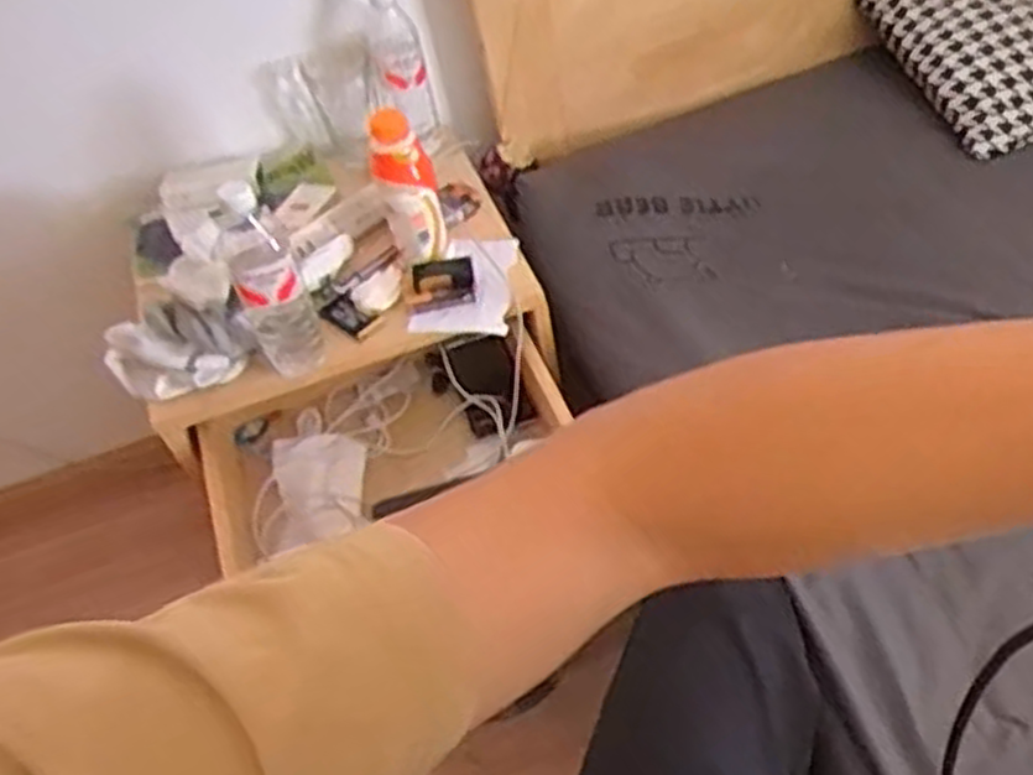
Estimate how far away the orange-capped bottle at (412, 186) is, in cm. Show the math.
Opposite edges: (379, 107), (433, 260)
True size ≈ 18.7 cm
Size in the image = √((433 − 379)² + (260 − 107)²) = 162 px
Focal length ≈ 950 px
Distance from the camera = focal length × true size ÷ size in the image = 950 × 18.7 ÷ 162 = 109.7 cm
